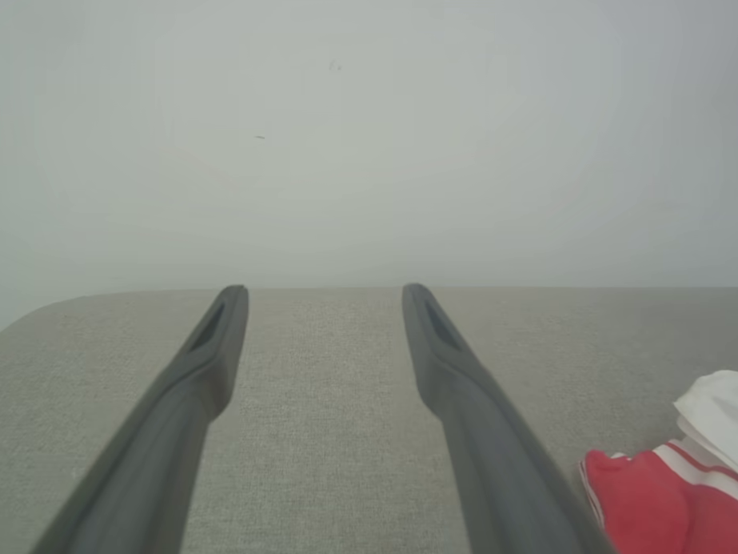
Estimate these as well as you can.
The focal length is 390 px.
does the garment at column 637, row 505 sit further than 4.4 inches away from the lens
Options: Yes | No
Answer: Yes
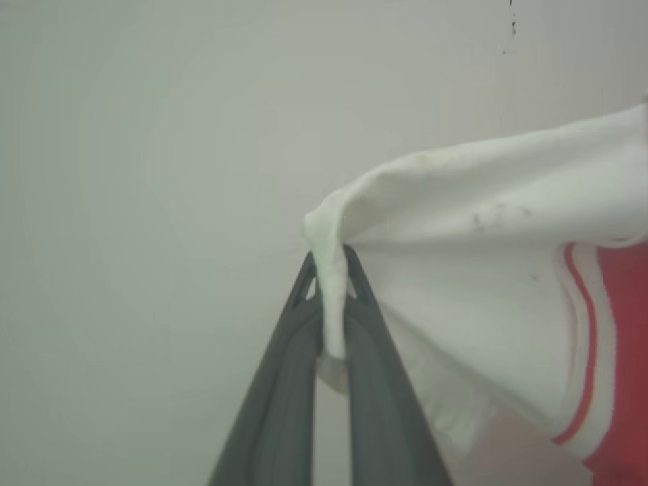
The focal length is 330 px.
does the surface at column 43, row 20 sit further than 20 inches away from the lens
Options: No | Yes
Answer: No
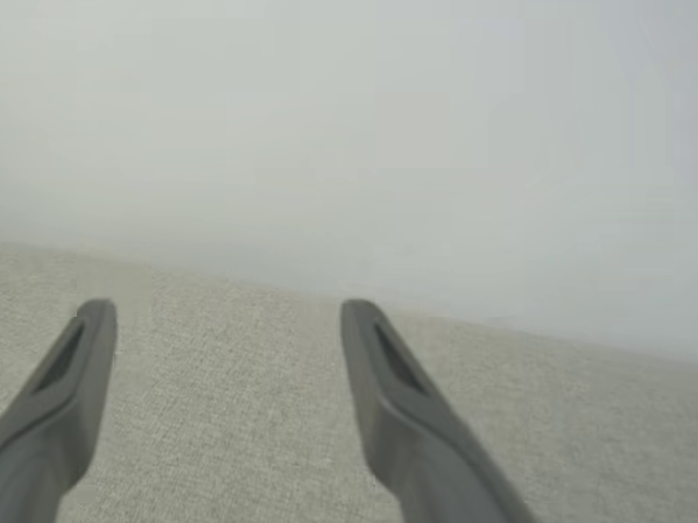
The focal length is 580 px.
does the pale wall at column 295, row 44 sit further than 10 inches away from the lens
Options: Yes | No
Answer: Yes
